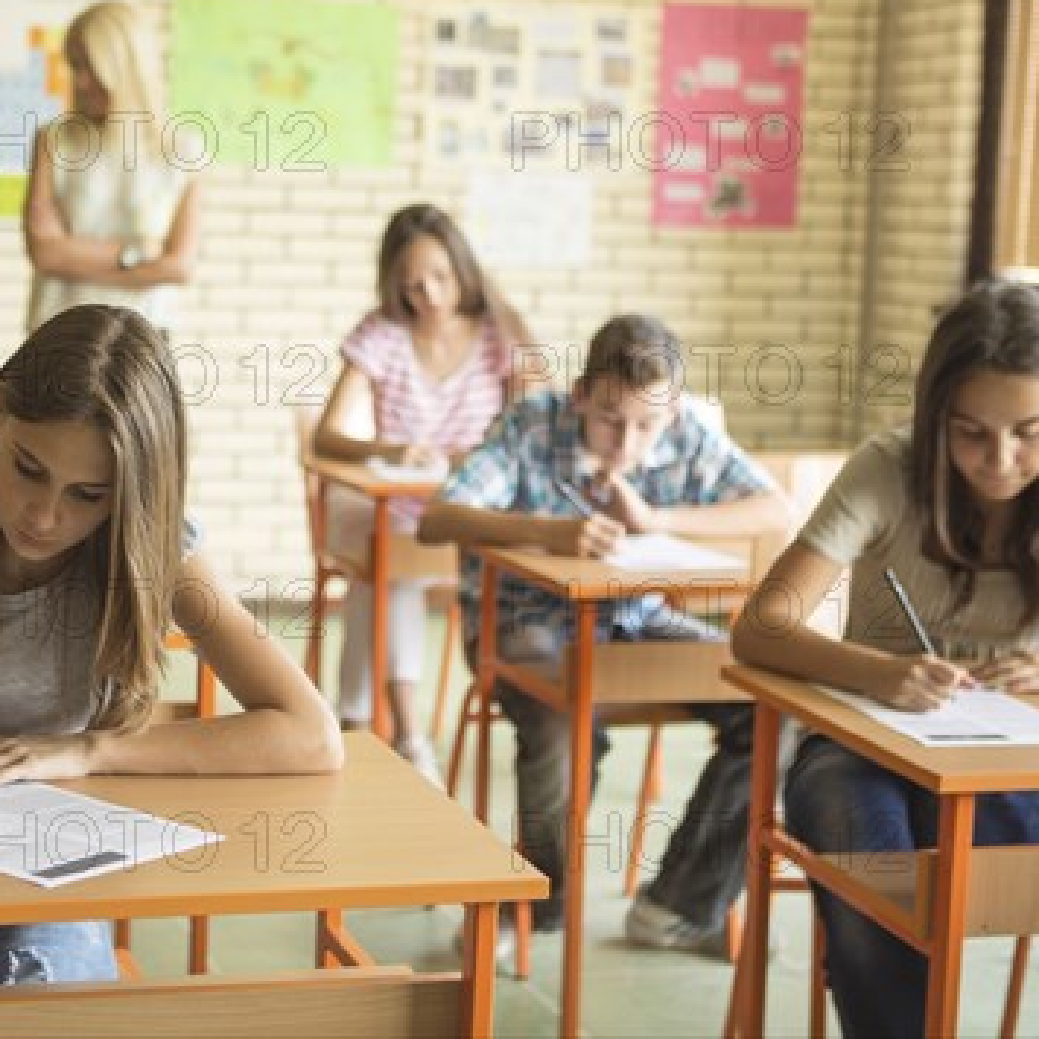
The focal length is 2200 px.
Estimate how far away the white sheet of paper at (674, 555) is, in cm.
391.0
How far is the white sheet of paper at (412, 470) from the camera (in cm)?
500.4
